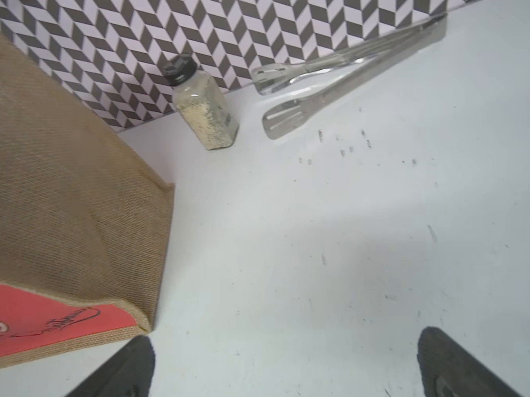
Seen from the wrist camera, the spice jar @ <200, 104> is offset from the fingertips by 80 millimeters left.
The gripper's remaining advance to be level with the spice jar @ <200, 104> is 287 millimeters.
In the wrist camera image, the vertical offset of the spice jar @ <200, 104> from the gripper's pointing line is 32 millimeters up.
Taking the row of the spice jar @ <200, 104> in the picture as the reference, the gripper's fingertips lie below it.
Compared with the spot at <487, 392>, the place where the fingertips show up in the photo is higher.
